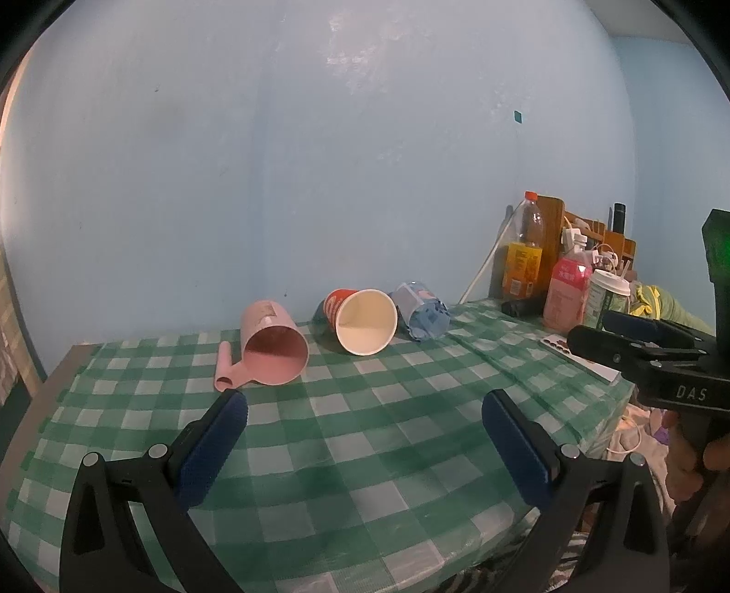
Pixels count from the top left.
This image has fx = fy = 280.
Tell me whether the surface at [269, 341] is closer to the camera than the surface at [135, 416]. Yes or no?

No

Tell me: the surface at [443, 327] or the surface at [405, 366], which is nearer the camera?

The surface at [405, 366]

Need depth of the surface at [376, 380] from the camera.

About 31.6 cm

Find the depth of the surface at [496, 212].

About 57.8 cm

